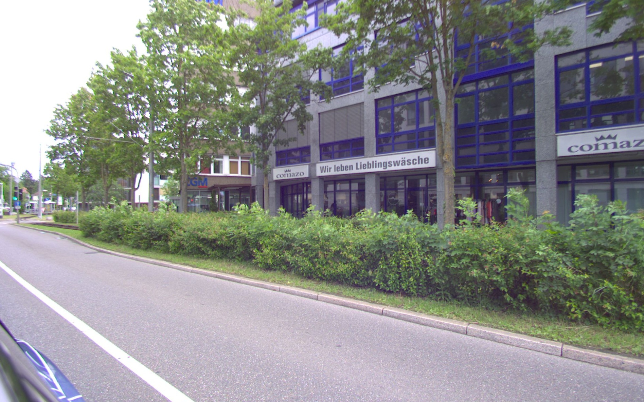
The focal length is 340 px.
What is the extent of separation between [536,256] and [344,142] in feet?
48.4

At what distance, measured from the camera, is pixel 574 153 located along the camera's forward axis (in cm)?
1181

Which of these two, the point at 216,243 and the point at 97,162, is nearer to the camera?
the point at 216,243

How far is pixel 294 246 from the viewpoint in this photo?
300 inches

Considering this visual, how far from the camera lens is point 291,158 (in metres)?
21.1

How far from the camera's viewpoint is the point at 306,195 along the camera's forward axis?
23.7 metres

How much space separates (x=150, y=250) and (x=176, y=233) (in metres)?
2.15

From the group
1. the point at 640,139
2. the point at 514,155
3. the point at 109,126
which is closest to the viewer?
the point at 640,139

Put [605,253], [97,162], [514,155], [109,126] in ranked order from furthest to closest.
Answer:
1. [97,162]
2. [109,126]
3. [514,155]
4. [605,253]

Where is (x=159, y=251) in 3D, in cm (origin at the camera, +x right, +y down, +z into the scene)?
(-512, 155, 1056)

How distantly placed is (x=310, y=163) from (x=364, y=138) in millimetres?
3868

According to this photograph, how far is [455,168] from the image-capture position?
10.8m

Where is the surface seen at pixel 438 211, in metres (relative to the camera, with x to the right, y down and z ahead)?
(5.94, 0.51, 17.35)

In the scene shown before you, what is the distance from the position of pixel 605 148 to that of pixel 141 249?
16.0 metres

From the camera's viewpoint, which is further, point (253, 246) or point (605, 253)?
point (253, 246)

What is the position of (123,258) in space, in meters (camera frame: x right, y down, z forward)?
(-6.47, 1.82, 10.93)

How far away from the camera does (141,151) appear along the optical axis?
2725cm

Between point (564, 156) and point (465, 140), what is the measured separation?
379 centimetres

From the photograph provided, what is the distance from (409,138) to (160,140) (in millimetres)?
15093

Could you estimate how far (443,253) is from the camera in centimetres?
523

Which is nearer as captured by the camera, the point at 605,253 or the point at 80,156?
the point at 605,253

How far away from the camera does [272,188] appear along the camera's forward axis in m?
22.1

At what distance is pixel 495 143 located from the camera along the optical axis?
1408cm
